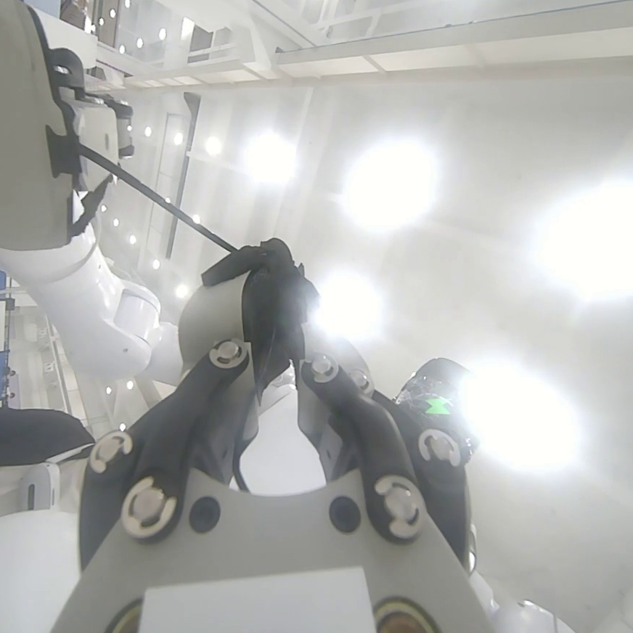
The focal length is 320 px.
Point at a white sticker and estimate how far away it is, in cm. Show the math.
Pixel: (311, 620)
Edge pixels: (141, 618), (372, 618)
Span in pixels = 372 − 141 = 231 px
True span ≈ 3.5 cm
Distance from the camera = focal length × true span / span in pixels = 320 × 3.5 / 231 = 4.8 cm
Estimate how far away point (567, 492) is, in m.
3.908
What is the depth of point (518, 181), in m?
3.855
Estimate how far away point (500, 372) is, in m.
4.101
